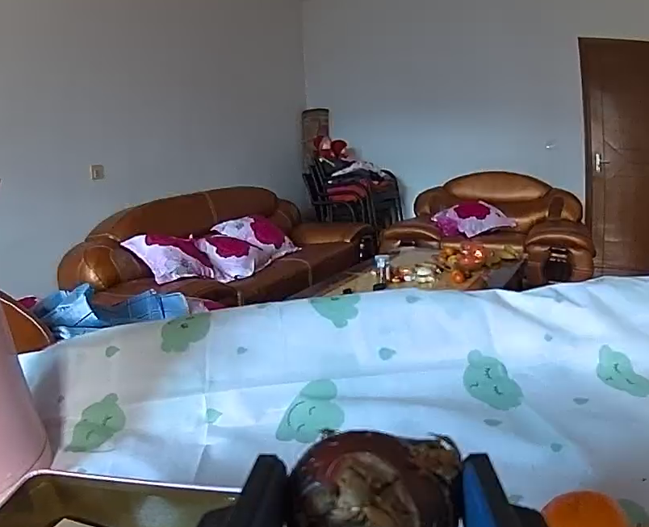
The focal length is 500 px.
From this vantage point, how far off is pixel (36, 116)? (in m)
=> 2.330 m.
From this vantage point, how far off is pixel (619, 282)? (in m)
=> 0.433 m.
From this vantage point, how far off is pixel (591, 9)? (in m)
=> 3.470 m.
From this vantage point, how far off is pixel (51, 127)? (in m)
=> 2.428 m.
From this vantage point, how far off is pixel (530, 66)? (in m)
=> 3.814 m.
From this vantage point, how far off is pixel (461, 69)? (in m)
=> 4.080 m.
